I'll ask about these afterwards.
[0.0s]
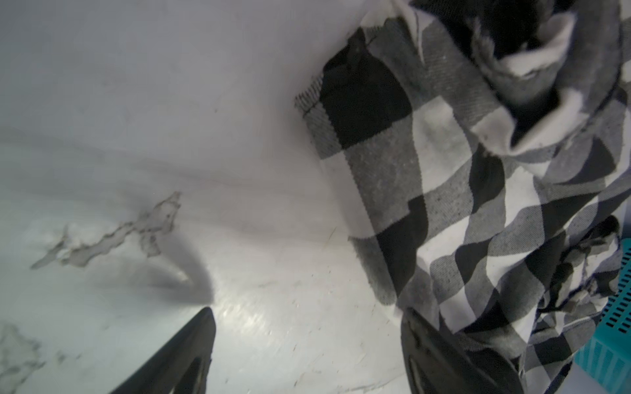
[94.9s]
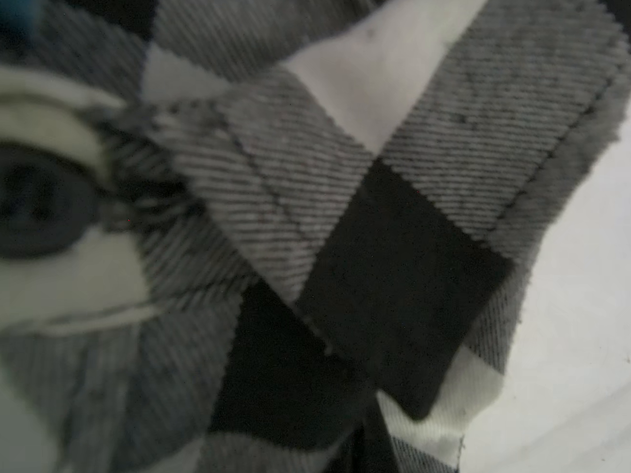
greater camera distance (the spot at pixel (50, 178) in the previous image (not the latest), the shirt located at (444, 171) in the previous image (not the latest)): the shirt located at (444, 171) in the previous image (not the latest)
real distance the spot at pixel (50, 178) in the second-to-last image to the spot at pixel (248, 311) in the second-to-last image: 88 millimeters
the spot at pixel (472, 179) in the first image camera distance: 128 millimeters
